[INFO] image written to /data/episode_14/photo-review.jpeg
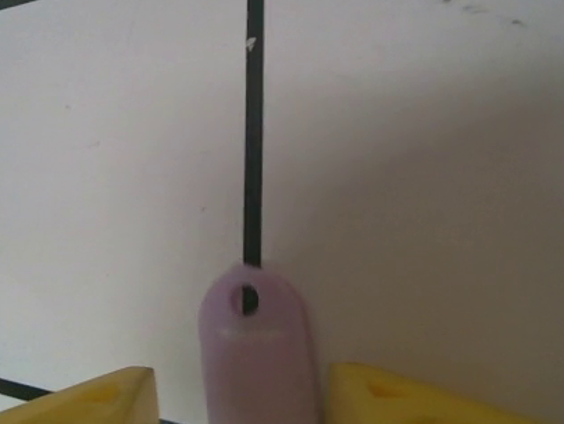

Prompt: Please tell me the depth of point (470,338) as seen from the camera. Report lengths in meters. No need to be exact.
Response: 0.09

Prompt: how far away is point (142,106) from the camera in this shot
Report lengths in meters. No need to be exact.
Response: 0.12

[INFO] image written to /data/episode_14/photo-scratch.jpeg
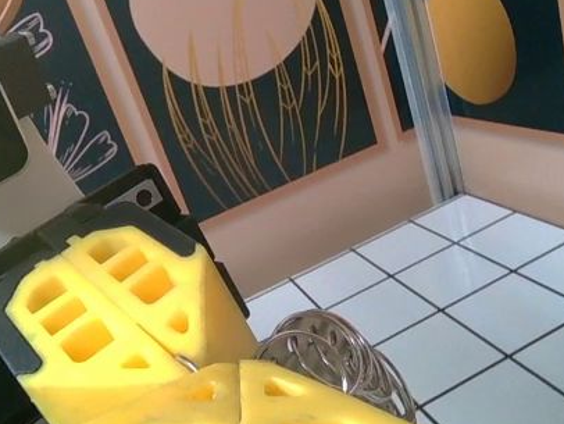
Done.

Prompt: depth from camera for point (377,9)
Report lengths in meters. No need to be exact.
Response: 0.79

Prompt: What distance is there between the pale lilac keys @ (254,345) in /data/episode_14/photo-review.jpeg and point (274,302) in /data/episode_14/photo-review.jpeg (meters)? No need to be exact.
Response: 0.01

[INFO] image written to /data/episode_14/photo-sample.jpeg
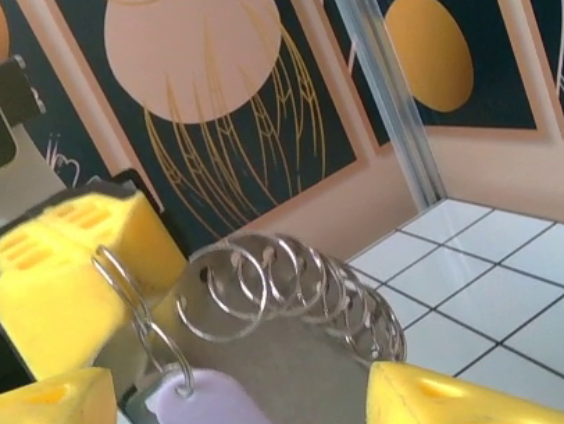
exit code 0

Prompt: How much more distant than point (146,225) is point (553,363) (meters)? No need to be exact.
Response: 0.37

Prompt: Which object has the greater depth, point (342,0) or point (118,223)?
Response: point (342,0)

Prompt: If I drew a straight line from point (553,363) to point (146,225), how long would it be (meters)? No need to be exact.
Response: 0.48

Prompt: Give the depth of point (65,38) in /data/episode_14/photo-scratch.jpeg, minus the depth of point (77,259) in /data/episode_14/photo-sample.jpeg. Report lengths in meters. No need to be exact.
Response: 0.52

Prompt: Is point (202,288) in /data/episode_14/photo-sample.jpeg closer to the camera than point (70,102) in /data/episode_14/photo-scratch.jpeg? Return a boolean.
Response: True

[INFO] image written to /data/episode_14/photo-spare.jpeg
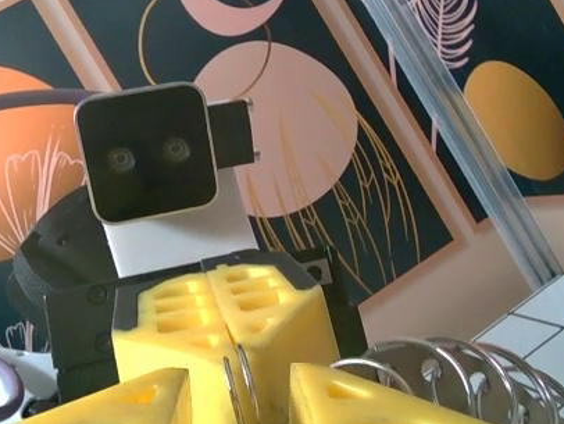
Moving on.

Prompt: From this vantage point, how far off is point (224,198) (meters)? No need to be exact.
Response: 0.19

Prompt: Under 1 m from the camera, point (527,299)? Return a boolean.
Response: True

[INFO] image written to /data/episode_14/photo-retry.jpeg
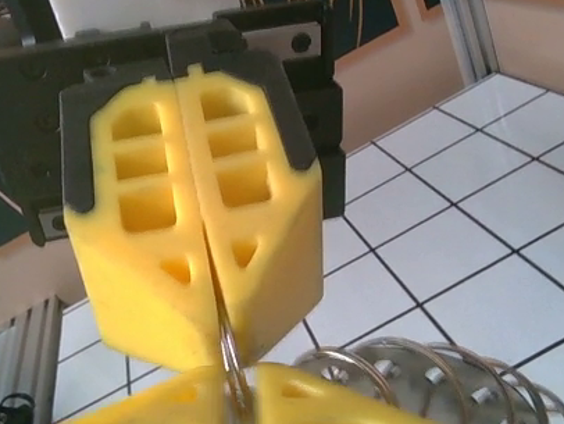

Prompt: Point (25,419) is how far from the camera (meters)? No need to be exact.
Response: 0.58

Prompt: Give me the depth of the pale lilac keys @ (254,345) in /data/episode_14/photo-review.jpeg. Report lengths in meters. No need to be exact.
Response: 0.10

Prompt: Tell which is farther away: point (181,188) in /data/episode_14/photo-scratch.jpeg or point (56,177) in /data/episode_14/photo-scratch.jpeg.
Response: point (181,188) in /data/episode_14/photo-scratch.jpeg

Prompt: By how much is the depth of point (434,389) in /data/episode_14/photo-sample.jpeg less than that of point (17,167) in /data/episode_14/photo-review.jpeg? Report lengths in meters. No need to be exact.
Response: 0.05

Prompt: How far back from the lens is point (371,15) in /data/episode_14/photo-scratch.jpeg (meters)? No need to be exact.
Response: 0.79

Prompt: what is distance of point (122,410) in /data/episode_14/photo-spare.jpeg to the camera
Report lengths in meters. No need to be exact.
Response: 0.07

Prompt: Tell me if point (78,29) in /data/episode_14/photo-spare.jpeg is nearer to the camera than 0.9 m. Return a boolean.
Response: True

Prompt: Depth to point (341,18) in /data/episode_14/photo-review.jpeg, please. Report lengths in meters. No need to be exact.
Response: 0.10

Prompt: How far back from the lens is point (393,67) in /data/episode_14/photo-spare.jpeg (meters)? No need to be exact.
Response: 0.83

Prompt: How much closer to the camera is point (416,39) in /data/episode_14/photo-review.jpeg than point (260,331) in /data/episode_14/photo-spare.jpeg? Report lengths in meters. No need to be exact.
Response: 0.02

